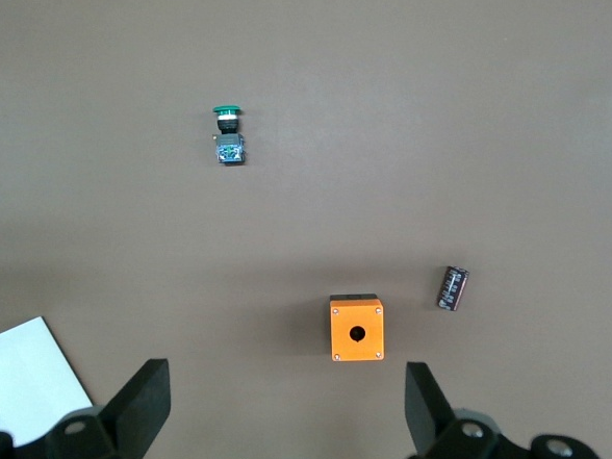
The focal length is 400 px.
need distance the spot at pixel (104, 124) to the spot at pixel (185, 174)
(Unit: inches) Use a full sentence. Measured point to point, the spot at pixel (104, 124) and the spot at pixel (185, 174) are 5.5 inches apart.
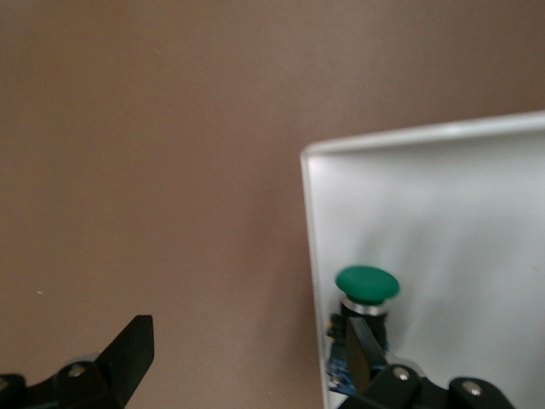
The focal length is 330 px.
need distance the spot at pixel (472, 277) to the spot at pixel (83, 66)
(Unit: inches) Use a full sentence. Measured point to point, the spot at pixel (472, 277) and the spot at pixel (83, 66) are 15.6 inches apart.
